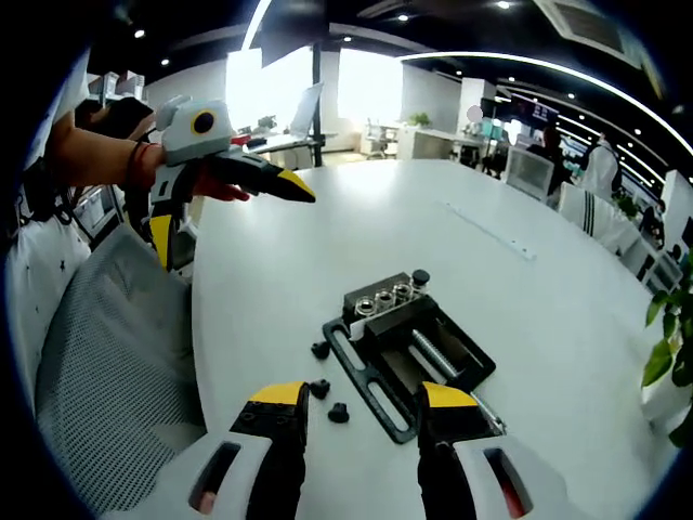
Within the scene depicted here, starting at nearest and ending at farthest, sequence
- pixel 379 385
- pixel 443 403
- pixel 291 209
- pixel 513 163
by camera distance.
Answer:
pixel 443 403 < pixel 379 385 < pixel 291 209 < pixel 513 163

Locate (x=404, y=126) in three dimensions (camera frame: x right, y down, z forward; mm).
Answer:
(893, -2856, 3682)

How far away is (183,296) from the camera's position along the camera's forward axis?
27.9cm

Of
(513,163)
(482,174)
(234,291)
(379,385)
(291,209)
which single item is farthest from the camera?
(513,163)

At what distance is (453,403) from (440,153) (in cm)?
454.8

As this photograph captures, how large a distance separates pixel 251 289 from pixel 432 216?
0.41m

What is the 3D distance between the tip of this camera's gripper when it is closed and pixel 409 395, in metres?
0.07

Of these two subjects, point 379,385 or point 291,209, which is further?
point 291,209

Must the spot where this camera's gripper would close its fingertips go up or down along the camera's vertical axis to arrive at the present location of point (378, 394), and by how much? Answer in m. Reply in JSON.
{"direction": "down", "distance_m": 0.051}

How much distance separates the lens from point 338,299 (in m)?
0.29

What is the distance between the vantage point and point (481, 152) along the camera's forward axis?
10.990 ft

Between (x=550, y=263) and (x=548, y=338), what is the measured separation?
0.802 feet

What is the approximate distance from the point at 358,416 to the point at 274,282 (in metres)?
0.21

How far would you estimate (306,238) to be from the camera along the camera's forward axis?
1.313 feet

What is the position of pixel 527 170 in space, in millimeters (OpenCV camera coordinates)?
(1443, -887, 1406)

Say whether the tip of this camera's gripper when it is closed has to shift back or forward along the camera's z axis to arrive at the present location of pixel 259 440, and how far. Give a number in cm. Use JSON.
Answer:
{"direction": "back", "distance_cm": 7.0}

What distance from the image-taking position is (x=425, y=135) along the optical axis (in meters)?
3.38

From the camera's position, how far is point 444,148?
3629 mm

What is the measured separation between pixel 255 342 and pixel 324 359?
0.271 ft

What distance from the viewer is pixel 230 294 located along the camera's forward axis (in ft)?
0.95

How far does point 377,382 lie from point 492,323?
175 mm

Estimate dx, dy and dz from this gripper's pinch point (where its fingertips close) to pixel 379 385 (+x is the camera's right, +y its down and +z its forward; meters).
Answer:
(0.017, 0.044, 0.076)

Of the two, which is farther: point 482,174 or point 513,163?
point 513,163

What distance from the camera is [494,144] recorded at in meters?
3.18

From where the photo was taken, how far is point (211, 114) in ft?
0.49

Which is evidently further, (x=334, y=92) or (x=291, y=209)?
(x=334, y=92)

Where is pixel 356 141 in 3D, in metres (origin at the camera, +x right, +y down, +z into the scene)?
(-0.024, -2.937, 4.445)
